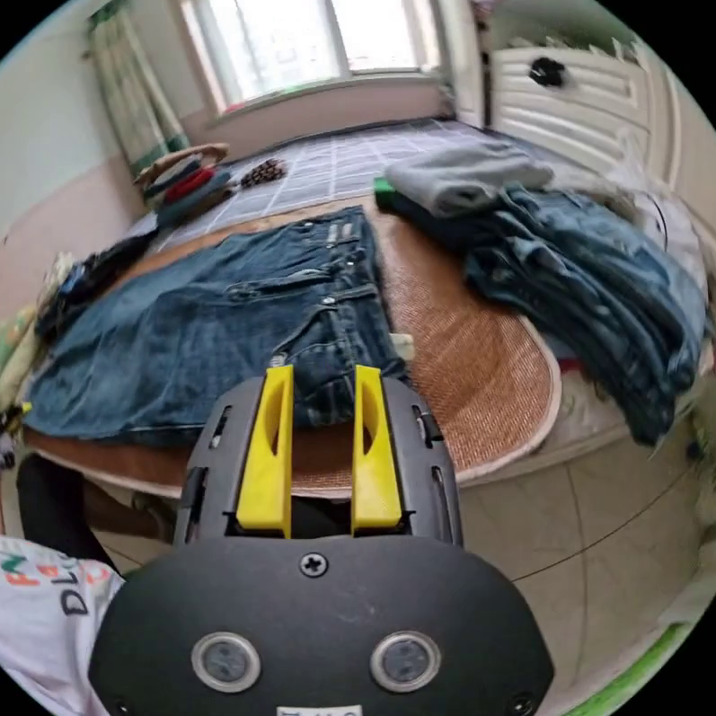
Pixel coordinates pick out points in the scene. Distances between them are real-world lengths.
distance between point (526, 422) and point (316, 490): 12.6 inches
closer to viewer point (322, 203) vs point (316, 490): point (316, 490)
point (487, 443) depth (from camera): 12.8 inches
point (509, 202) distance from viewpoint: 19.6 inches
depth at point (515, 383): 14.7 inches
